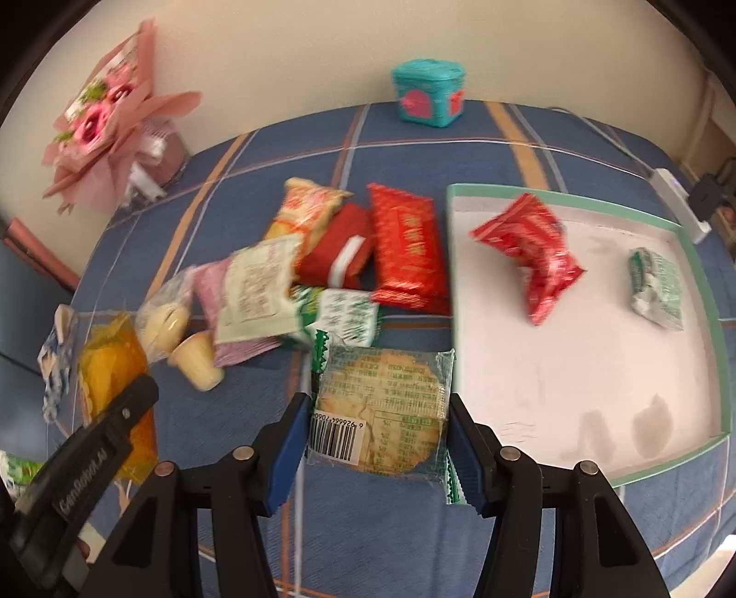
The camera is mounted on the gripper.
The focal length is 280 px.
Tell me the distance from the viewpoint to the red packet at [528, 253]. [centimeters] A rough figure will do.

~16 centimeters

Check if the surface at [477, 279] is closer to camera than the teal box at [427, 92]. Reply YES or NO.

YES

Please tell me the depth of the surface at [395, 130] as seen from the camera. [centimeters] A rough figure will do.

~31 centimeters

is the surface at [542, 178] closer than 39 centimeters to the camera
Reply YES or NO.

YES

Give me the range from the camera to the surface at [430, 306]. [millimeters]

~196 millimeters

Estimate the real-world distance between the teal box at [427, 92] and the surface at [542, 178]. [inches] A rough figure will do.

~7 inches

